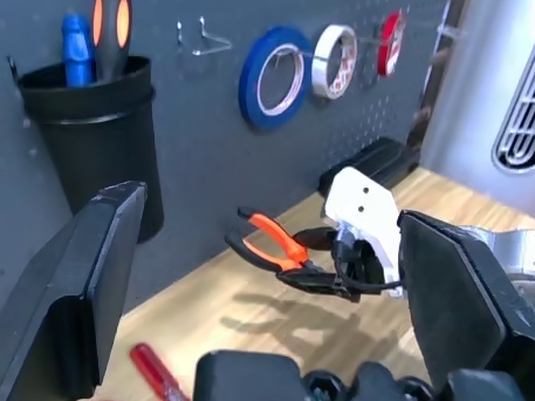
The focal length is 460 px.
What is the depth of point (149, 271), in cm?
50.2
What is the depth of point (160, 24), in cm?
39.1
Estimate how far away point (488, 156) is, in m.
1.09
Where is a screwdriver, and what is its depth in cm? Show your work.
Pixel: (111, 17)
Edges: (93, 27), (130, 27)
Apparent span = 130 - 93 = 37 px
Physical span ≈ 2.4 cm
Depth = focal length × physical span / apparent span = 460 × 2.4 / 37 = 29.8 cm
